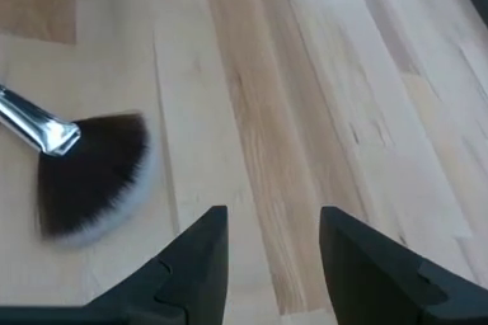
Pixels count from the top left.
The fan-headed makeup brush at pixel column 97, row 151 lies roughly 10.8 centimetres from the fingertips.
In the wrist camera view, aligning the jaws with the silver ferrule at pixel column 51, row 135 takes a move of 8.8 centimetres to the left and 0.0 centimetres up.
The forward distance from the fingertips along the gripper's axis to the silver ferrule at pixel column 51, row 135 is 6.9 centimetres.
